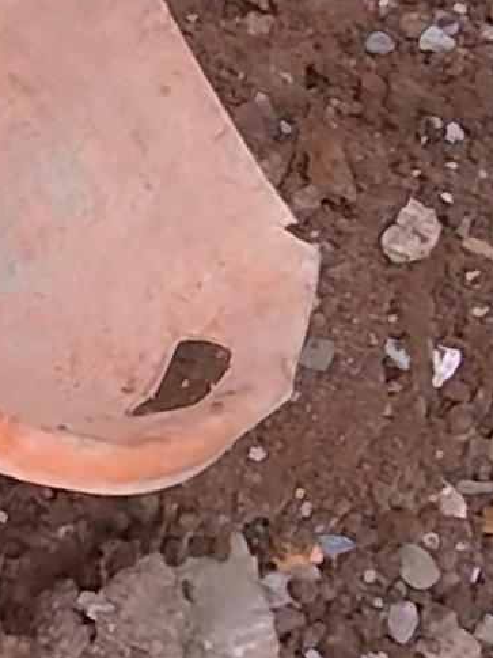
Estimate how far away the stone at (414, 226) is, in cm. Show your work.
Edges: (432, 209), (391, 262)
Physical size ≈ 5.4 cm
Size in pixels = √((432 − 391)² + (262 − 209)²) = 67 px
Focal length ≈ 930 px
Distance from the camera = focal length × physical size ÷ size in pixels = 930 × 5.4 ÷ 67 = 75.0 cm
